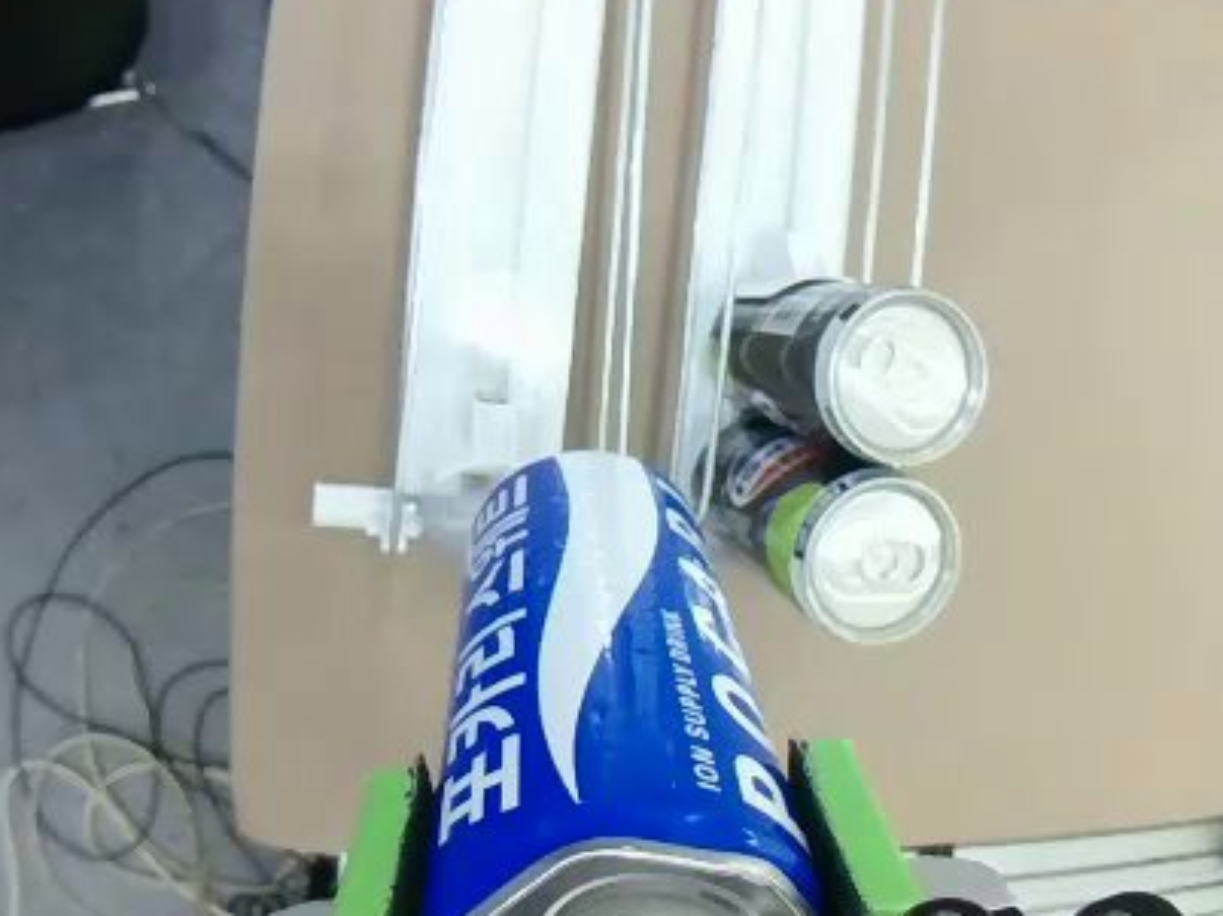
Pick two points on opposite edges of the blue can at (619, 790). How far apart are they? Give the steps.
Physical size: about 4.3 cm
Edges: (444, 769), (789, 811)
Size in the image = sqrt((789 - 444)^2 + (811 - 769)^2) = 348 px
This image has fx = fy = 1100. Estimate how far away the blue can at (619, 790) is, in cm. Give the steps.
Distance from the camera = focal length * physical size / size in the image = 1100 * 4.3 / 348 = 13.6 cm
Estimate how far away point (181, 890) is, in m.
1.409
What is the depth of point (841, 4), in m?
0.445
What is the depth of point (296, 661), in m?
0.463
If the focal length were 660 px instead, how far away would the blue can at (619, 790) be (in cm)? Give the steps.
Distance from the camera = focal length * physical size / size in the image = 660 * 4.3 / 348 = 8.2 cm
